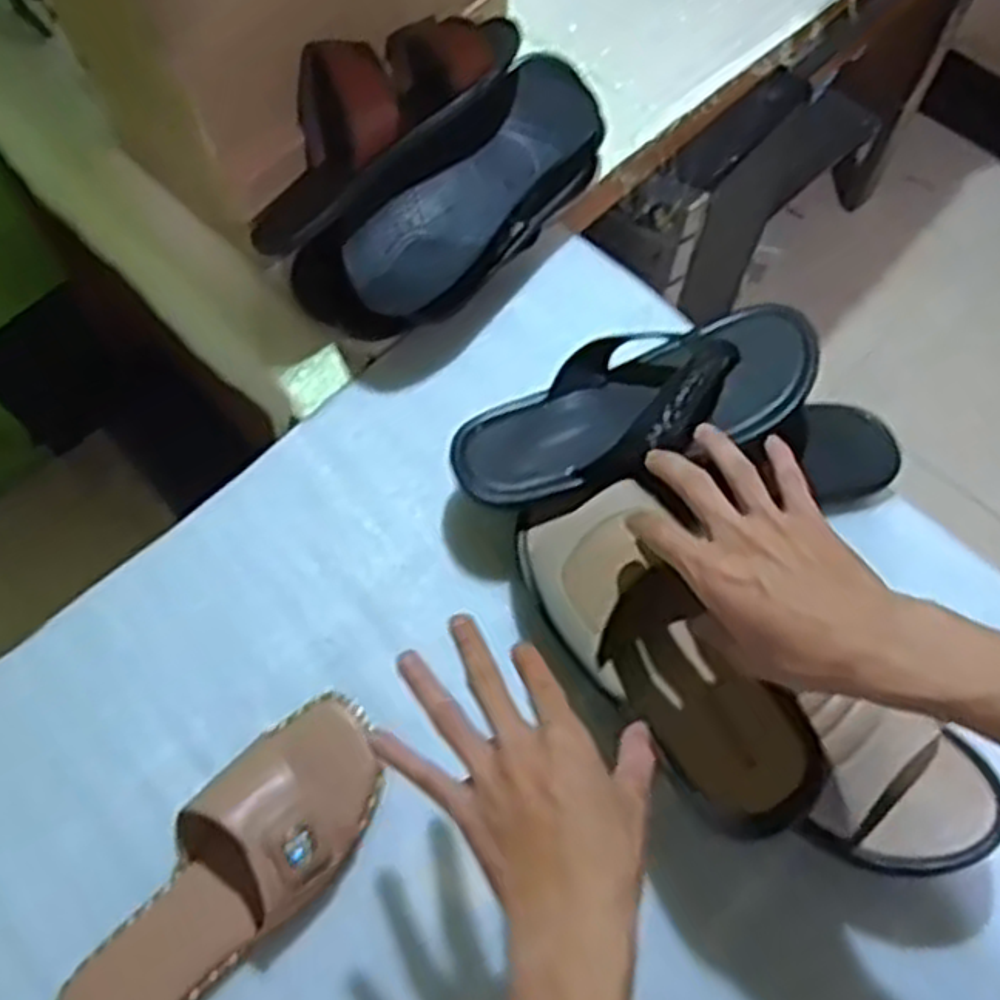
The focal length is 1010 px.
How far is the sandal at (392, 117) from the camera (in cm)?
78.1
